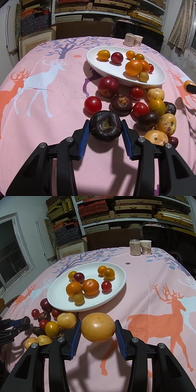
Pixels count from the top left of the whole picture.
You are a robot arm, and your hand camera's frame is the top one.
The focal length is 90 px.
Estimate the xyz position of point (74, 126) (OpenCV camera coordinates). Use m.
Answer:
(-0.037, 0.044, 0.139)

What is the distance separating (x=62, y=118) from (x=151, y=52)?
2.055ft

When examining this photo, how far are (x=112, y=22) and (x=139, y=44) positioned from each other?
95.3cm

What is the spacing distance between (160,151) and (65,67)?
286 millimetres

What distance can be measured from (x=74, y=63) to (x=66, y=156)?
0.274m

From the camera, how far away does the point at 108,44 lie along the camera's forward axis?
0.476 metres

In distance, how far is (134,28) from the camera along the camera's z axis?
1.048 meters

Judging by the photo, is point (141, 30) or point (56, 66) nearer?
point (56, 66)

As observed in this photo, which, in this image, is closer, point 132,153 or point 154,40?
point 132,153

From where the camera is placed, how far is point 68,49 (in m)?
0.370

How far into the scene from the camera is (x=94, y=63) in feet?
0.841

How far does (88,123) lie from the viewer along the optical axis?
0.110 m

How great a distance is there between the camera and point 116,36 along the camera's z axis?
114.9 centimetres

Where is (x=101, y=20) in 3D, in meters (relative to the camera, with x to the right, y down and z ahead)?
(0.029, -1.197, 1.064)

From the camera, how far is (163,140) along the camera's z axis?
9.2 centimetres

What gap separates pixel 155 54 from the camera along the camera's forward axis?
0.462 metres

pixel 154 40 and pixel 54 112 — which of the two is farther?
pixel 154 40
